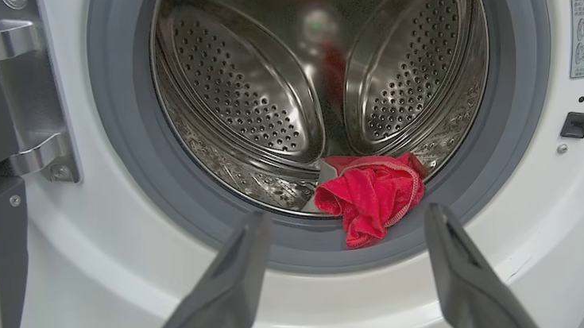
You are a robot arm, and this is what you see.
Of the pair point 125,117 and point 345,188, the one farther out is point 345,188.
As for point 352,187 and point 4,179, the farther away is point 352,187.
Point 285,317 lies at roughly 38.1 centimetres from the camera.
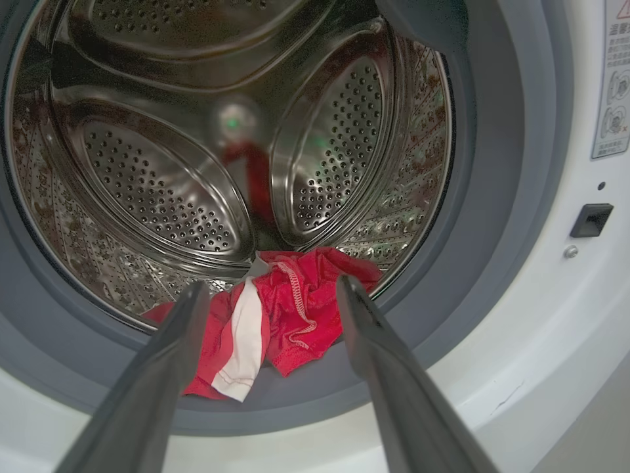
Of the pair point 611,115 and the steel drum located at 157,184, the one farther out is the steel drum located at 157,184.
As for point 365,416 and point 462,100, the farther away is point 365,416.
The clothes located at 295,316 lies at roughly 26.9 centimetres from the camera.
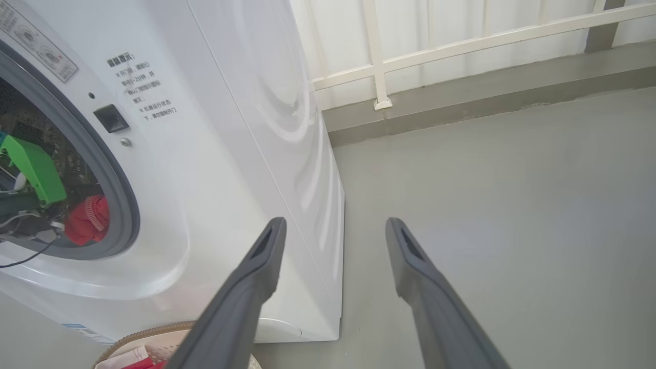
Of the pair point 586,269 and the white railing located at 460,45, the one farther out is the white railing located at 460,45.
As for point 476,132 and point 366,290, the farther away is point 476,132.
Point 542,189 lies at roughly 57.9 centimetres from the camera.
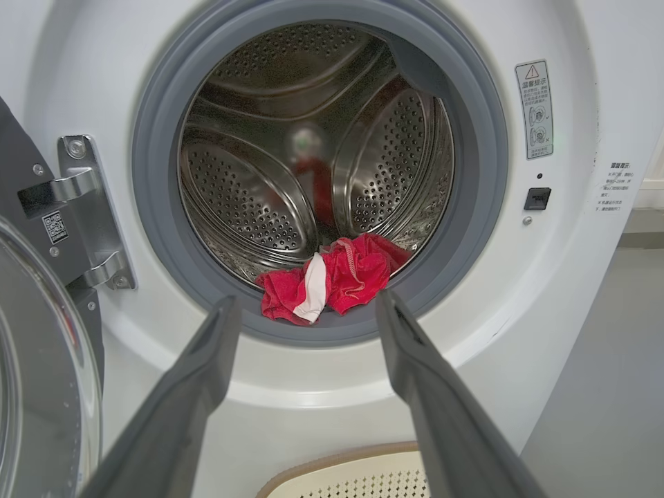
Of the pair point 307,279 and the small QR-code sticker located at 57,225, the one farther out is point 307,279.
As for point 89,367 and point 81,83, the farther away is point 81,83.
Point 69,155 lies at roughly 24.1 centimetres from the camera.
